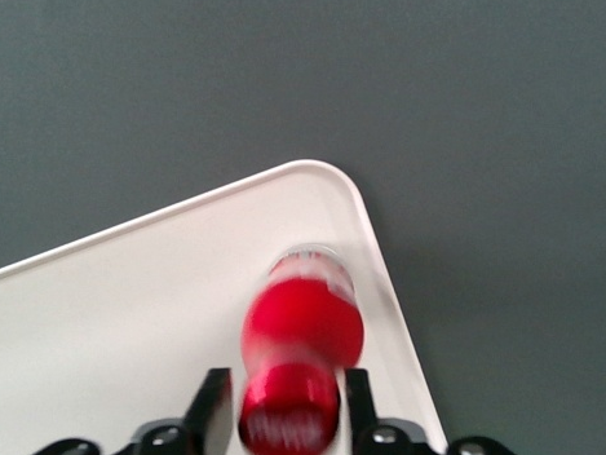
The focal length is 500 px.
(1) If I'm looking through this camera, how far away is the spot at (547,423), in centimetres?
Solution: Close to 34.3 cm.
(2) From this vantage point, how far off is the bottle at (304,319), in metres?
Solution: It's about 0.182 m away.
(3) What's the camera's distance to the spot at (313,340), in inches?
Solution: 6.9 in from the camera.
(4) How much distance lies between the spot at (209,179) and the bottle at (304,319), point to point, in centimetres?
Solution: About 15.5 cm, straight-line.
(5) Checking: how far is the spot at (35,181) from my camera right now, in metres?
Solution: Maybe 0.311 m.
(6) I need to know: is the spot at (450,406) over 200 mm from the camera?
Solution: Yep
